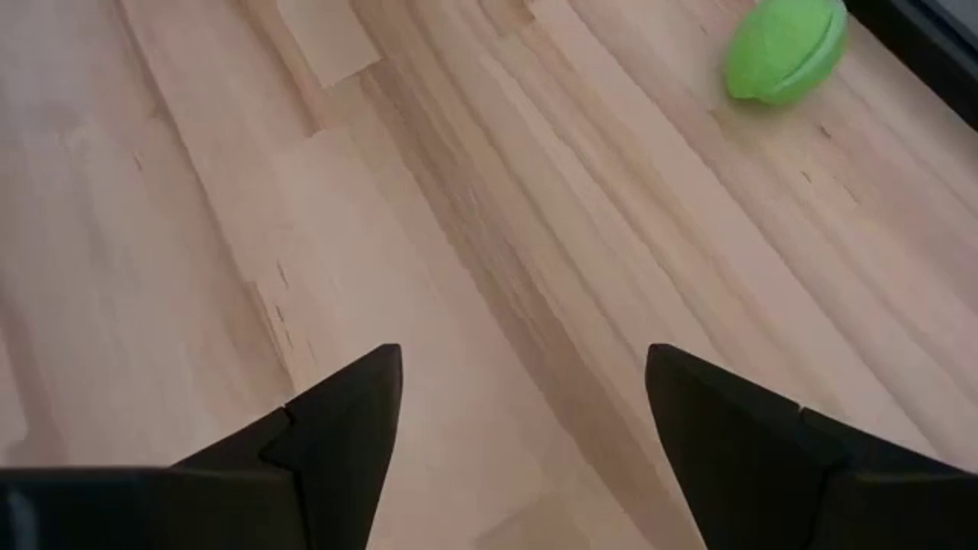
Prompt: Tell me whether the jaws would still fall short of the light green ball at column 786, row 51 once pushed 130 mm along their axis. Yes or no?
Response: yes

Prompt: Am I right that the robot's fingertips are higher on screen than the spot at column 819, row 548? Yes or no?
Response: yes

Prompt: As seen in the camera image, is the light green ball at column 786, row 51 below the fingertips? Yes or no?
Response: no

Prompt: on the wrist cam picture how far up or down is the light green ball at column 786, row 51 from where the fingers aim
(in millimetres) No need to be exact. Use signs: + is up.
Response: 77

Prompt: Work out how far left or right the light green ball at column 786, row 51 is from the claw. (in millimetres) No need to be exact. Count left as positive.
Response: -142

